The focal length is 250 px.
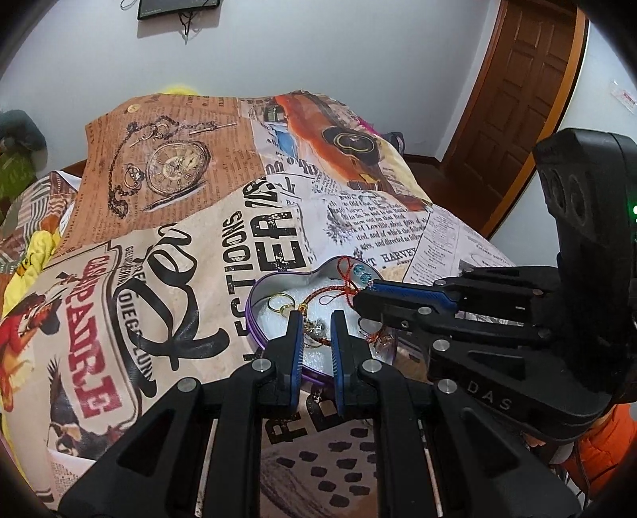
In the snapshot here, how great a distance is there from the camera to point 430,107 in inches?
59.79

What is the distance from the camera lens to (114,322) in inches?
5.37

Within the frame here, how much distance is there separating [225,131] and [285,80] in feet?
3.187

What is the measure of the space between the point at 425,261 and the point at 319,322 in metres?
0.148

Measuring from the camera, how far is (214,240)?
0.698 ft

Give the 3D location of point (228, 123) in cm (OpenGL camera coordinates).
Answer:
(-19.1, 28.0, -43.3)

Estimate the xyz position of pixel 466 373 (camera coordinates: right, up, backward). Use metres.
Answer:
(0.053, -0.042, -0.069)

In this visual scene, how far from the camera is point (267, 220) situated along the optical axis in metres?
0.220

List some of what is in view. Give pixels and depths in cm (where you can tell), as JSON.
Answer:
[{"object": "gold ring", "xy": [279, 304]}, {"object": "cloth", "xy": [120, 311], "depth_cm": 14.4}]

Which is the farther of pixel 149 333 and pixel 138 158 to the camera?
pixel 138 158

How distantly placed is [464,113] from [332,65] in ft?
3.998

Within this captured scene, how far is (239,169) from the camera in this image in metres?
0.375

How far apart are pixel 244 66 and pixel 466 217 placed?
1.746 metres

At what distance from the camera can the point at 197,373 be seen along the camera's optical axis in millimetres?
128

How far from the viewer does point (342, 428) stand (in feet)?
0.401

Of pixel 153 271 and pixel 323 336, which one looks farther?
pixel 153 271

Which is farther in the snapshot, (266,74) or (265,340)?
(266,74)

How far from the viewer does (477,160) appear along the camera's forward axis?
1556 mm
